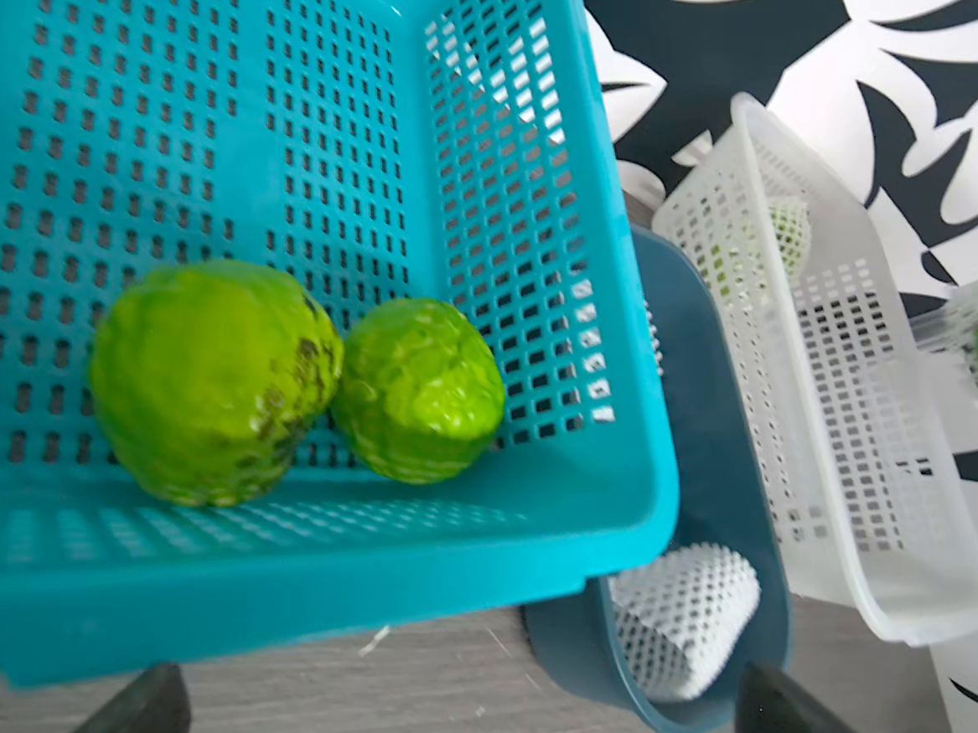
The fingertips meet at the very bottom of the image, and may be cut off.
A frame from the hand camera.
Along the tool's pointing axis, how far past the tip is the custard apples at (214,380) (millimetres)? No need to be exact. Answer: The custard apples at (214,380): 75 millimetres.
how much distance between gripper fingers and the teal basket at (152,592)
I need it in millimetres. No need to be exact. Answer: Distance is 56 millimetres.
Looking at the image, how far left or right of the fingertips is the custard apples at (214,380) (millimetres)? No need to be exact. Answer: Best guess: 64 millimetres to the left.
